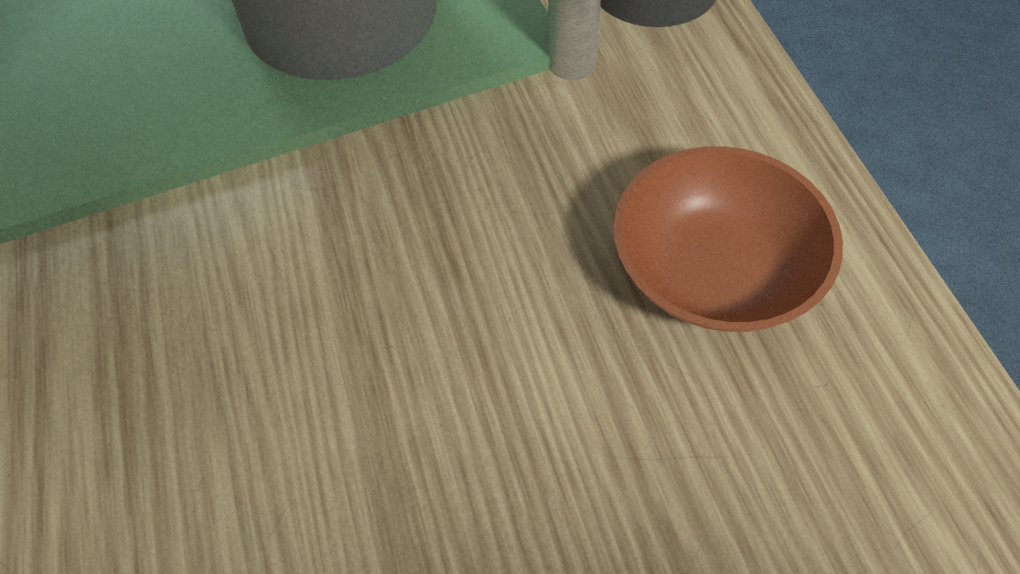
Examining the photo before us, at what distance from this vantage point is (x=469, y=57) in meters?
0.376

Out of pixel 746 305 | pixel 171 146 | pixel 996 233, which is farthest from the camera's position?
pixel 996 233

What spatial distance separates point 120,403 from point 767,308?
0.735 feet

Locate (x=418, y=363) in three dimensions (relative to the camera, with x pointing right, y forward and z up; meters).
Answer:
(-0.032, 0.307, -0.026)

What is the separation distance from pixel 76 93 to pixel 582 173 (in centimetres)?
21.4

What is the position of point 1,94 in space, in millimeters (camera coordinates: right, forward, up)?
(-214, 372, 81)

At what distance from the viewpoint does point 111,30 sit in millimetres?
391

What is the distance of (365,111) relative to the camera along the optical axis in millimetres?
361

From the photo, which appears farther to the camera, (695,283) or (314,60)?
(314,60)

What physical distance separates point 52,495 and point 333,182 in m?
0.149

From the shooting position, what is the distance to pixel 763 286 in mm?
315

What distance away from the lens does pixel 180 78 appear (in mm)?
374

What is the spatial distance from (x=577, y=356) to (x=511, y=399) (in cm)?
2.8

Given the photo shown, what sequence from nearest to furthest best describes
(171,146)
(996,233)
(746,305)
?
(746,305) < (171,146) < (996,233)

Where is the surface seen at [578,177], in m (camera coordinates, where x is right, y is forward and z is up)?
(0.027, 0.349, 0.043)

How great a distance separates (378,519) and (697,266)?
0.464 feet

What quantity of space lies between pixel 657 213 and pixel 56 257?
22.6 centimetres

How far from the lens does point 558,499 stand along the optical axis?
0.280m

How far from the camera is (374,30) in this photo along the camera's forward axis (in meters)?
0.356

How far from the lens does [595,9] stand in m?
0.350

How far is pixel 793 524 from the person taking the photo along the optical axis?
0.273 meters

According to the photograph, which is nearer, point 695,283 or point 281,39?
point 695,283
